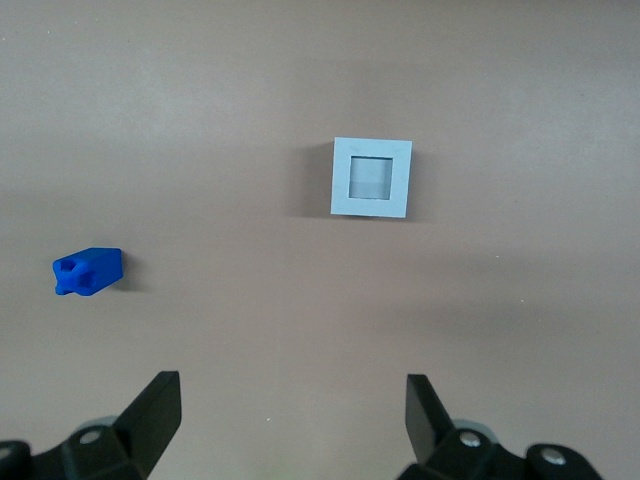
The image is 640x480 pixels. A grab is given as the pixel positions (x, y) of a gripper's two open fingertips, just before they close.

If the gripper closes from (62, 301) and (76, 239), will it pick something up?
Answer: Yes

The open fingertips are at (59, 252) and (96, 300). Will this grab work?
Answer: Yes

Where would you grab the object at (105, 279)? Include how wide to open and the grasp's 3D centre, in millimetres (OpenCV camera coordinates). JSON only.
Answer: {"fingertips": [[50, 257], [111, 290]], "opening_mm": 88, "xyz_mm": [-319, 44, 502]}

